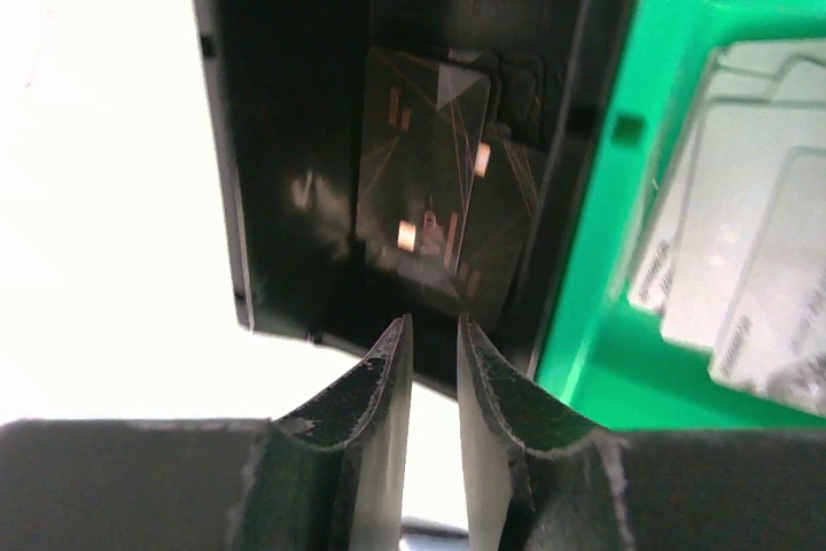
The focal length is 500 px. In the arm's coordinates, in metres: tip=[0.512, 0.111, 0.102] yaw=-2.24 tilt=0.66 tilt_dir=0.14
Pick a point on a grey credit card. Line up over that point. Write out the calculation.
Grey credit card: at (818, 349)
Spot straight below the gripper: (519, 251)
Offset right in the picture ~ 0.108 m
Offset up in the picture ~ -0.012 m
Picture right, in the arm's axes = (cos(yaw), sin(yaw)) = (cos(-2.24), sin(-2.24)) = (-0.620, -0.784)
Picture up, in the arm's axes = (-sin(yaw), cos(yaw)) = (0.784, -0.620)
Move = offset right * picture right + offset up * picture up = 0.108 * (-0.620, -0.784) + (-0.012) * (0.784, -0.620) = (-0.076, -0.077) m
Goal = tip + move = (0.512, 0.111) + (-0.076, -0.077) = (0.436, 0.034) m
Length of the move = sqrt((-0.076)**2 + (-0.077)**2) = 0.108 m
Lined up before moving (within 0.02 m)? 0.108 >= 0.02, so no
